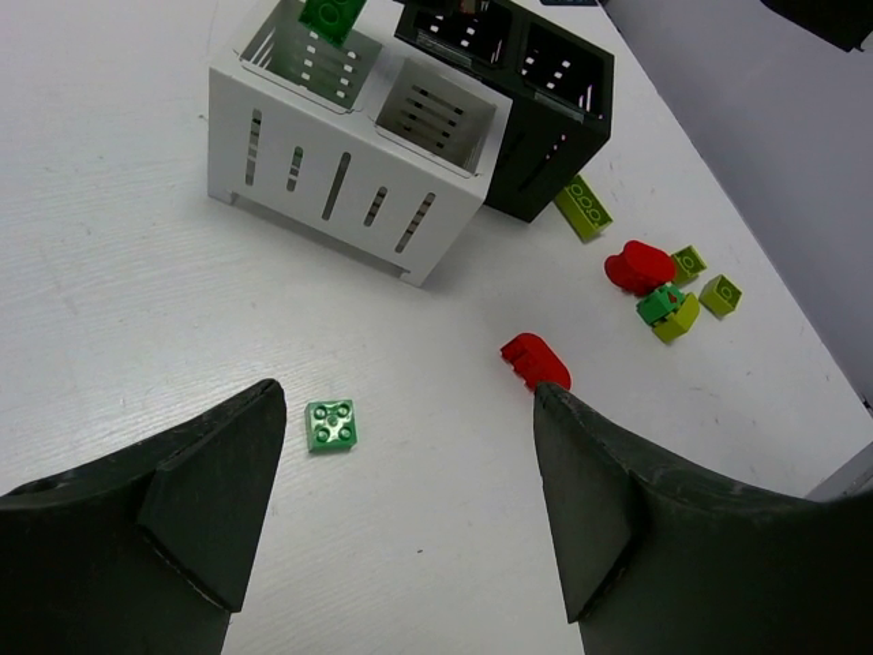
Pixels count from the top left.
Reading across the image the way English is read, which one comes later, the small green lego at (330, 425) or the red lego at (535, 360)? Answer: the red lego
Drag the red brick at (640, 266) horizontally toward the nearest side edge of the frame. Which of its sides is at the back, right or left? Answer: left
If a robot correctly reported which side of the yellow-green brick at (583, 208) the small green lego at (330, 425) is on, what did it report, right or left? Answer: left
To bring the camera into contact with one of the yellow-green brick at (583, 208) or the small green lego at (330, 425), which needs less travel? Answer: the small green lego
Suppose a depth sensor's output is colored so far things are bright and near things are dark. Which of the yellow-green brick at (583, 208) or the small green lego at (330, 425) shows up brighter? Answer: the yellow-green brick
